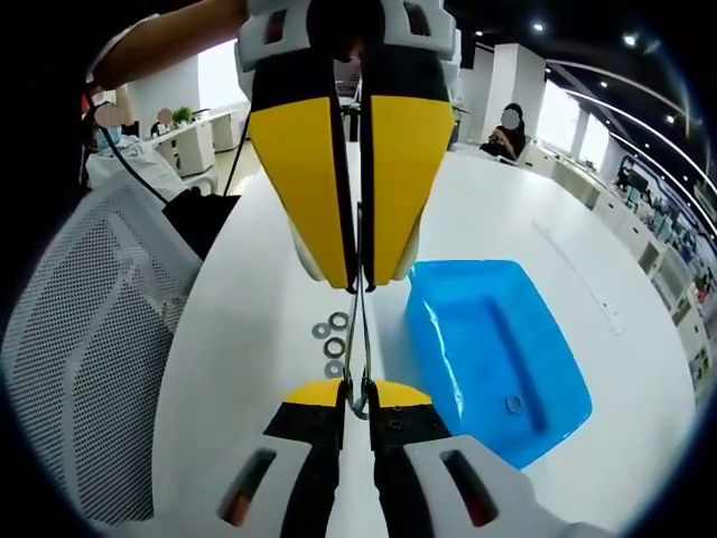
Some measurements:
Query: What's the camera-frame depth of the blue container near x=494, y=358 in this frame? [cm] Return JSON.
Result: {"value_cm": 18.1}
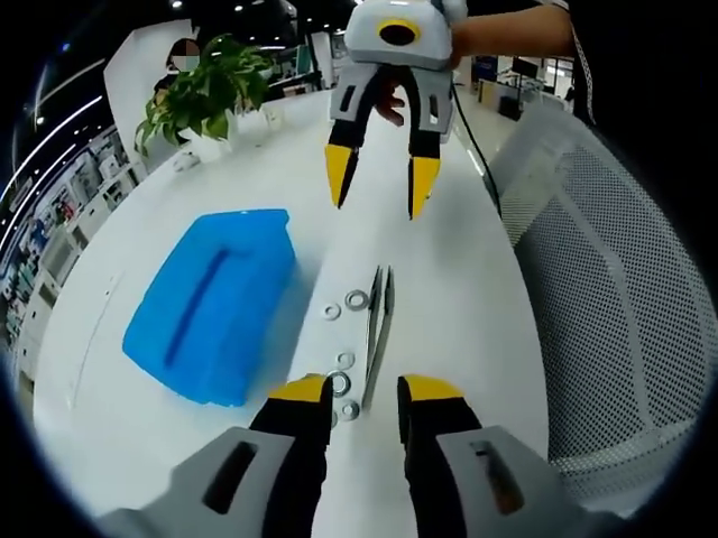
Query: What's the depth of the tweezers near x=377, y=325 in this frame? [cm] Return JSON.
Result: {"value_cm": 17.7}
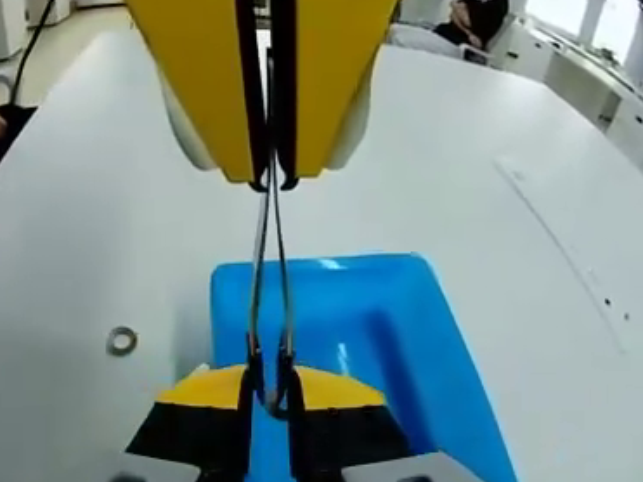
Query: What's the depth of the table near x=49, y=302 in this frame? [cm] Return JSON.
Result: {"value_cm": 18.6}
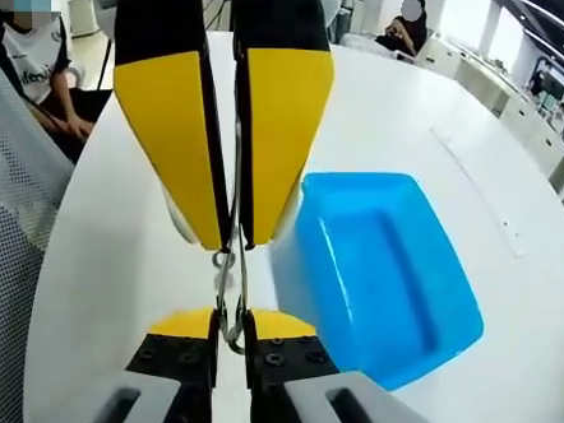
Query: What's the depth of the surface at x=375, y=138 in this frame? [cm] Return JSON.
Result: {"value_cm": 37.9}
